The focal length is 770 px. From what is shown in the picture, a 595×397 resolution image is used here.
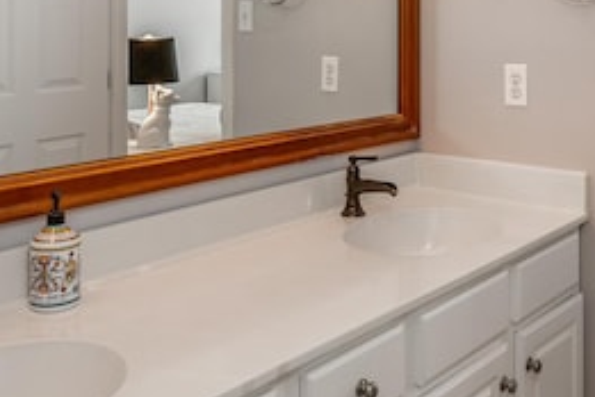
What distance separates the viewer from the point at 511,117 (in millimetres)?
2118

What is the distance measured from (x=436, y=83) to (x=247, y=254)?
0.87 metres

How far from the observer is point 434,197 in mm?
2223

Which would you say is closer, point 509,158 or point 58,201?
point 58,201

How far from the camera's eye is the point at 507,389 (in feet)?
5.72

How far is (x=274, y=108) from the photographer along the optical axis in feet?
6.51

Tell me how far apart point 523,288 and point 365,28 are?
0.87m

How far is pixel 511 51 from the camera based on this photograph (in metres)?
2.09

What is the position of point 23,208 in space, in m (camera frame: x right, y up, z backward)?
(-0.48, -0.01, -1.48)

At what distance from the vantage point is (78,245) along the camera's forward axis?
4.79 ft

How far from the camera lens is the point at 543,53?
2.01 metres

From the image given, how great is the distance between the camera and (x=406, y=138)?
2.31 metres

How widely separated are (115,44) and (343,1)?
0.75m

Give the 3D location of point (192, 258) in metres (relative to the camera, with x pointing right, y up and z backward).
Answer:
(-0.22, -0.12, -1.74)

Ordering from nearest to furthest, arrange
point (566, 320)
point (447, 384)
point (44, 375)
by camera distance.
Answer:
1. point (44, 375)
2. point (447, 384)
3. point (566, 320)

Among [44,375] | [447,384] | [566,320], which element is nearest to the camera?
[44,375]

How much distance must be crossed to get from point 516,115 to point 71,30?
3.91 feet

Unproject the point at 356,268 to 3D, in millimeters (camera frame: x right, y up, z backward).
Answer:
(127, -141, -1637)

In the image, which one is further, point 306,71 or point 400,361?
point 306,71

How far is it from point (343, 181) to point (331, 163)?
0.19ft

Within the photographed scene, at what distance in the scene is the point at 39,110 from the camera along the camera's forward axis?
1525 mm

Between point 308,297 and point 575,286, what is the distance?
2.93ft
